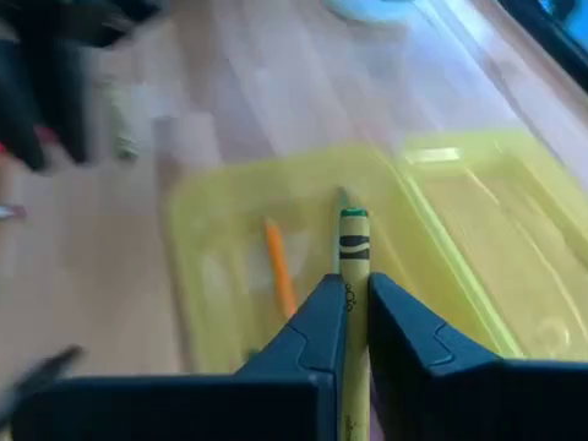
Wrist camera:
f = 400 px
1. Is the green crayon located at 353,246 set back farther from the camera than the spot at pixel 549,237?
Nope
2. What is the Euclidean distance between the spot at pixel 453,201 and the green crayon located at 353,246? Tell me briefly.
About 21.1cm.
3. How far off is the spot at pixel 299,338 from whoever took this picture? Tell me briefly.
Maybe 6.9cm.
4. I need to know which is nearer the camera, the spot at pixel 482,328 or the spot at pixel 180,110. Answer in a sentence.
That's the spot at pixel 482,328.
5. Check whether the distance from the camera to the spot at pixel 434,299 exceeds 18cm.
Yep
